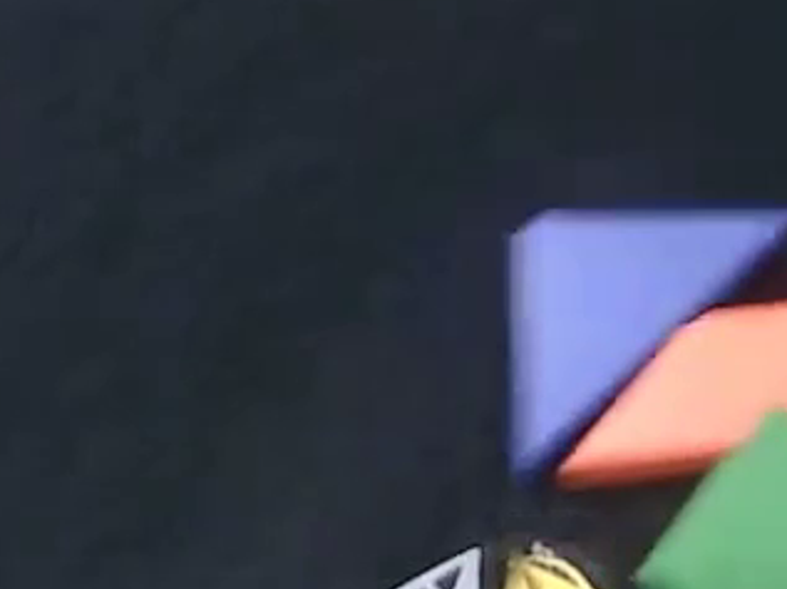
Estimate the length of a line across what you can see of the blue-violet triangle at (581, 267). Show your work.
Physical span ≈ 3.1 cm
Edges: (534, 217), (657, 346)
Apparent span = √((657 − 534)² + (346 − 217)²) = 178 px
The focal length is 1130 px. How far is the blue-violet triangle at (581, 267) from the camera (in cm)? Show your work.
Depth = focal length × physical span ÷ apparent span = 1130 × 3.1 ÷ 178 = 19.7 cm
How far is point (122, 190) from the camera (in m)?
0.204
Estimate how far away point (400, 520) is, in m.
0.177
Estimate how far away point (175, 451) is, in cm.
18.3
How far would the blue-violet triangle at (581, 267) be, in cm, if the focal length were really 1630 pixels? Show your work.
Depth = focal length × physical span ÷ apparent span = 1630 × 3.1 ÷ 178 = 28.4 cm
